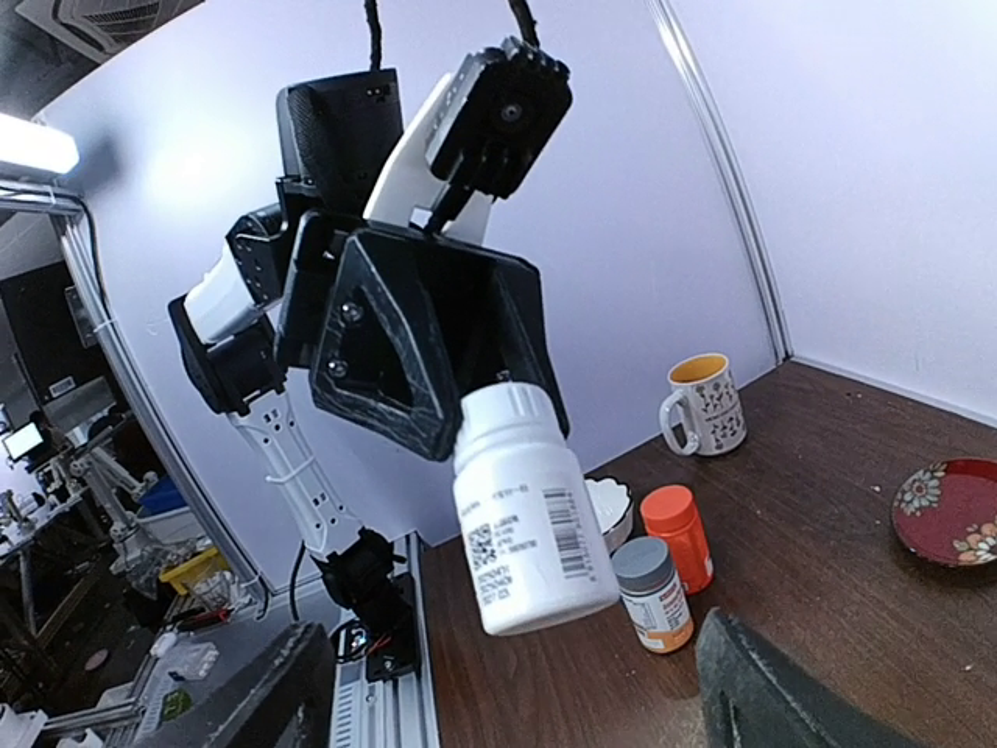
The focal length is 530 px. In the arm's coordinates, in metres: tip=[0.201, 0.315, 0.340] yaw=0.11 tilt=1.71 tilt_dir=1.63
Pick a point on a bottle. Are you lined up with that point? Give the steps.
Bottle: pixel (538, 557)
Where the gripper would land if lowered vertically: below the image
Error right in the image ≈ 0.009 m
Error up in the image ≈ 0.017 m
Image right, in the arm's axes = (cos(yaw), sin(yaw)) = (cos(0.11), sin(0.11)) = (0.994, 0.110)
Image up, in the arm's axes = (-sin(yaw), cos(yaw)) = (-0.110, 0.994)
Move = error right * image right + error up * image up = 0.009 * (0.994, 0.110) + 0.017 * (-0.110, 0.994) = (0.007, 0.018) m
Target = tip + move = (0.201, 0.315) + (0.007, 0.018) = (0.208, 0.333) m
Length of the move = sqrt(0.007^2 + 0.018^2) = 0.019 m
Lined up (within 0.02 m)? 0.019 < 0.02, so yes
